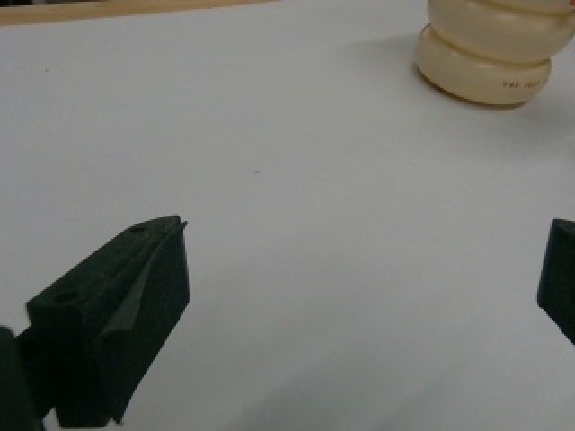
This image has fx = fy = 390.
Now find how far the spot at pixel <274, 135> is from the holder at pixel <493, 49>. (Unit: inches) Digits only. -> 6.1
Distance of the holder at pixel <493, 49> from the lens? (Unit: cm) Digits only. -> 24.1
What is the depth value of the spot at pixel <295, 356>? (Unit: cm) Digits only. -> 13.5
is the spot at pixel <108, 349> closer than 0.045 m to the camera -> no
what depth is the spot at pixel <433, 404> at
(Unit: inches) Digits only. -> 5.0
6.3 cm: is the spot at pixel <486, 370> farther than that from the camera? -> yes
